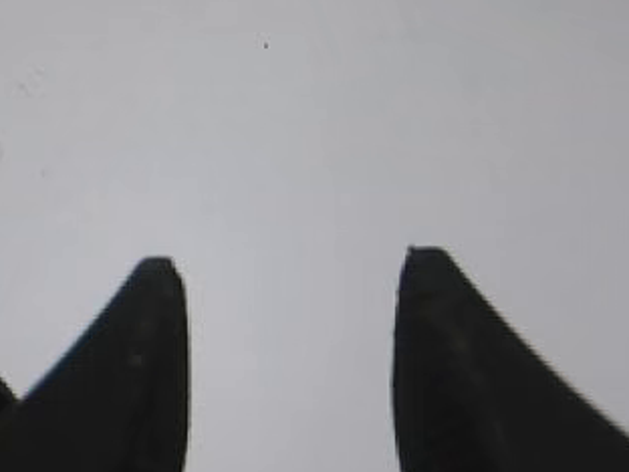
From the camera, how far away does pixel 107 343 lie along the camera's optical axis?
0.10 meters

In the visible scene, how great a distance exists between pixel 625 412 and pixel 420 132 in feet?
0.45

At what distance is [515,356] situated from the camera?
0.10 meters

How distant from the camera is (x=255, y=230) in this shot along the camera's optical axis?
0.39 metres

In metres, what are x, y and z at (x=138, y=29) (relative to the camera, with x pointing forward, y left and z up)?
(0.437, 0.080, 0.093)

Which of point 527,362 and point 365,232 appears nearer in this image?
point 527,362

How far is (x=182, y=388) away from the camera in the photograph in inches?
4.52

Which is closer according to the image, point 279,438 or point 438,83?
point 279,438

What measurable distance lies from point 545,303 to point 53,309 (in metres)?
0.18

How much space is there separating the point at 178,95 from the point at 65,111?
1.87 inches

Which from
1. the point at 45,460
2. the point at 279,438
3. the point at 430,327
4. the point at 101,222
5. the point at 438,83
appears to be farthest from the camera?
the point at 438,83

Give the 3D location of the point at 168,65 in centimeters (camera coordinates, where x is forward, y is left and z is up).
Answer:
(42.7, 6.4, 7.4)

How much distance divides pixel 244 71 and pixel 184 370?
32.6cm

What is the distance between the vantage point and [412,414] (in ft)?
0.36

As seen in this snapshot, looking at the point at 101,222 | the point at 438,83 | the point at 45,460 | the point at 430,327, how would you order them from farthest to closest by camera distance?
1. the point at 438,83
2. the point at 101,222
3. the point at 430,327
4. the point at 45,460

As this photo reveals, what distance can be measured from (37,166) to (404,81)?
159 mm

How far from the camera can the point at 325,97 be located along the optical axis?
1.384ft

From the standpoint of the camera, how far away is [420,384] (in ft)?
0.35

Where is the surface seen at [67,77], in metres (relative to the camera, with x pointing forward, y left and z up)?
(0.420, 0.106, 0.068)

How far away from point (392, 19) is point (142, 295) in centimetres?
36.4

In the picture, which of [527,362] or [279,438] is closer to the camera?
[527,362]

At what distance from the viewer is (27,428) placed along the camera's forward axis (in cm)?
8.2

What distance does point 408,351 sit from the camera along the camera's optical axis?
0.11m
